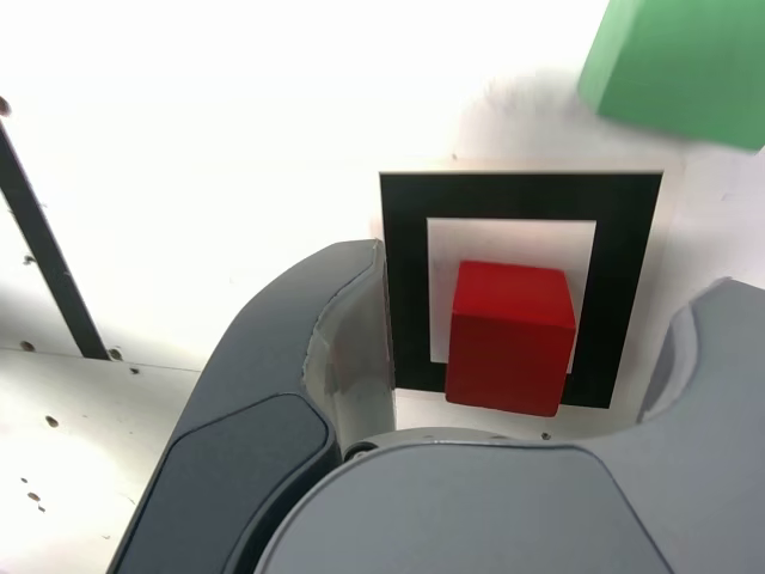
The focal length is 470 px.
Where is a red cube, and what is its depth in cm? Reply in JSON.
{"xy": [514, 323], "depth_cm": 15.2}
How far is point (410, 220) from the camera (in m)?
0.18
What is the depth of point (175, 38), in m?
0.17
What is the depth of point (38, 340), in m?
0.28
